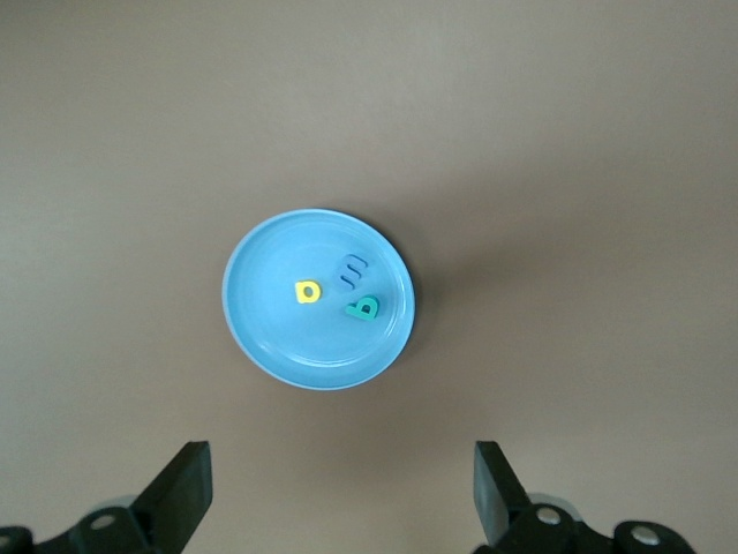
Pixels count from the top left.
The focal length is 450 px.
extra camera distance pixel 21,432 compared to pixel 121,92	14 centimeters
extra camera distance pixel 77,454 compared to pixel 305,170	13 centimeters
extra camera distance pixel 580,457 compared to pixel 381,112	10 centimeters
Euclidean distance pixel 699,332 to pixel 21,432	81 centimeters
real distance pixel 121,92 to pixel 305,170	19 centimeters
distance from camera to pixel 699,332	46 centimeters
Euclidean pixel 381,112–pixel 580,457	44 centimeters
